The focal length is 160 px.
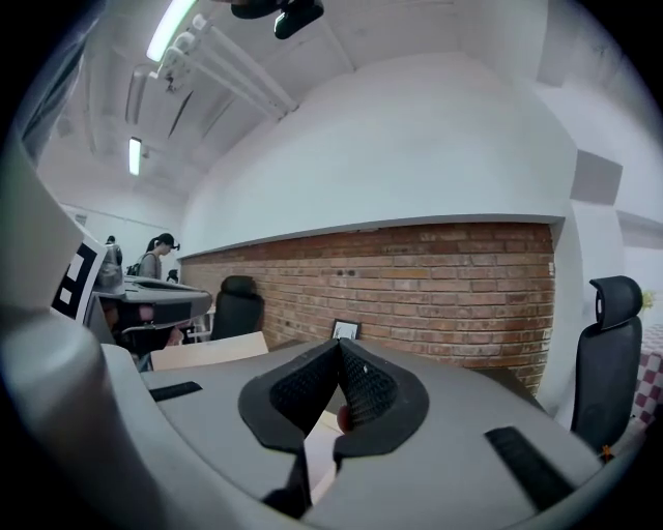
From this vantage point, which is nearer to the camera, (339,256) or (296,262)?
(339,256)

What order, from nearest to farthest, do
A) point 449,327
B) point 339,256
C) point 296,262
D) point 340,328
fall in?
point 449,327, point 340,328, point 339,256, point 296,262

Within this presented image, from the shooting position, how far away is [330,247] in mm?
900

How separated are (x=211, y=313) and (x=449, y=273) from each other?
6.583ft

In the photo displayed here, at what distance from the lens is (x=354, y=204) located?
27.72 inches

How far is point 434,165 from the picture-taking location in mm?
541

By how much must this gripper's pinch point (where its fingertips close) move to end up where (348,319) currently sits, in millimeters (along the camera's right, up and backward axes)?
(54, -242, -694)

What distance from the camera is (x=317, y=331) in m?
0.88

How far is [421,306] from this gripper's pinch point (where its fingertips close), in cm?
67.3

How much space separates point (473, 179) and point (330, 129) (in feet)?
2.89

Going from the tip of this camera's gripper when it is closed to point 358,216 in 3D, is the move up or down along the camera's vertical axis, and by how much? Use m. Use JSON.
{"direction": "up", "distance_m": 0.266}

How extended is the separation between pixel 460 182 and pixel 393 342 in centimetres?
75.9

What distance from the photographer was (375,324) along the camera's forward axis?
73.2 centimetres

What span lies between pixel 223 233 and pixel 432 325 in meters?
1.87

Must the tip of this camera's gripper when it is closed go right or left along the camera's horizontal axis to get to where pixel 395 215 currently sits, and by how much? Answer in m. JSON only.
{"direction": "right", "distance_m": 0.236}

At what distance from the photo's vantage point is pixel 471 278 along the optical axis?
1.834 feet

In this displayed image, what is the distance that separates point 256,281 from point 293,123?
1397mm

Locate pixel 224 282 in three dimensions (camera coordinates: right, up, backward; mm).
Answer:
(-995, -159, -1166)

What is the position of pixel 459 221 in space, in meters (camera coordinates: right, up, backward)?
(0.493, 0.176, -0.541)

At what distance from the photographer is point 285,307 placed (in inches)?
39.85

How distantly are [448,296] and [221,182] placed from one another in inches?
102.68

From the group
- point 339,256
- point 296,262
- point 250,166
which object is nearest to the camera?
point 339,256

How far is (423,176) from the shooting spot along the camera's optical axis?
564mm

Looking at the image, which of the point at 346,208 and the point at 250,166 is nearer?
the point at 346,208

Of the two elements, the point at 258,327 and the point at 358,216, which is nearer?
the point at 358,216

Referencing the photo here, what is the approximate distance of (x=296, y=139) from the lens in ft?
3.24

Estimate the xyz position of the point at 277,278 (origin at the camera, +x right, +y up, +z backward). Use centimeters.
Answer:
(-45.2, -11.1, -108.2)
